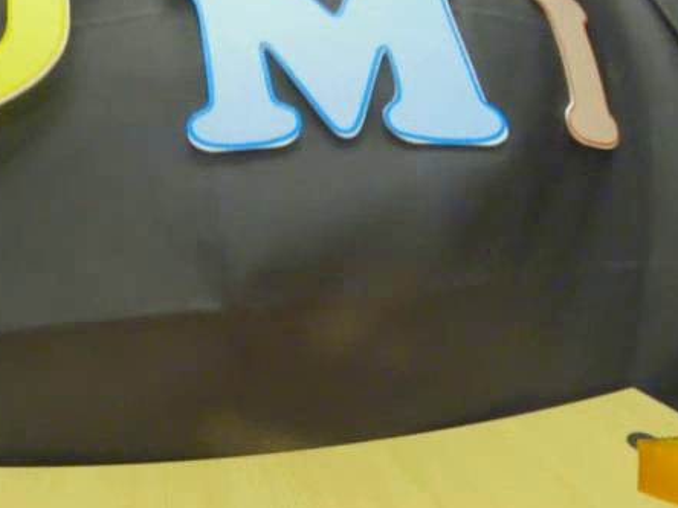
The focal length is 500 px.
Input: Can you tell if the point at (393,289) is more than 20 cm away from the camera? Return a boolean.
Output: true
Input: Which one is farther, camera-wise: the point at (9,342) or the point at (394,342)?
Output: the point at (394,342)
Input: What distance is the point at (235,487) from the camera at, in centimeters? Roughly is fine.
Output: around 45 cm
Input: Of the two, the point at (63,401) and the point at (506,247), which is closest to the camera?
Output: the point at (63,401)
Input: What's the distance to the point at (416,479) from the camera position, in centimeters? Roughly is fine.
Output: around 47 cm
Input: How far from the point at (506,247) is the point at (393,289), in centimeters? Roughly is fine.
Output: around 18 cm
